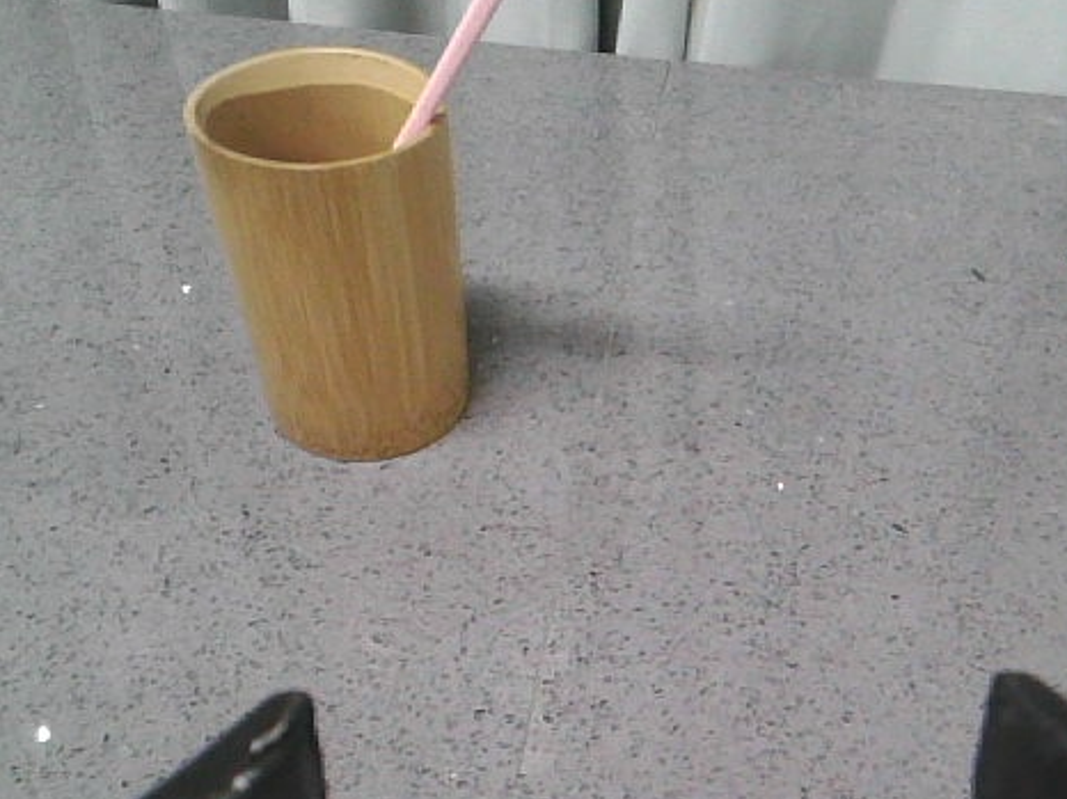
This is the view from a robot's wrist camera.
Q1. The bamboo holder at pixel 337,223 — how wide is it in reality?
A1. 0.075 m or so.

